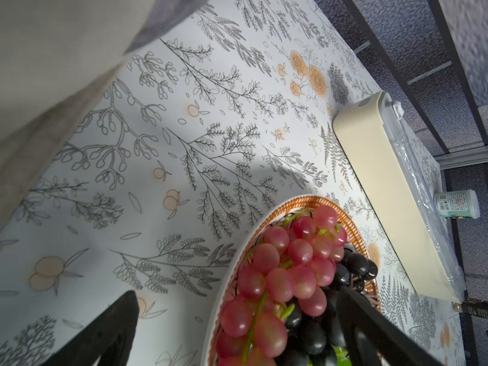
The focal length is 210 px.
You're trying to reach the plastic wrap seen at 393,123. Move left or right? right
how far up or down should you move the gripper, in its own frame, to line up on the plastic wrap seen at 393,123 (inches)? up by 1.3
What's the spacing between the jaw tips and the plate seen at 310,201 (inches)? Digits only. 4.1
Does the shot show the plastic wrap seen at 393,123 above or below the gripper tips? above
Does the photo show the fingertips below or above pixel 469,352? above
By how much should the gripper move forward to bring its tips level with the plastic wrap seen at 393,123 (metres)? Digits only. 0.189
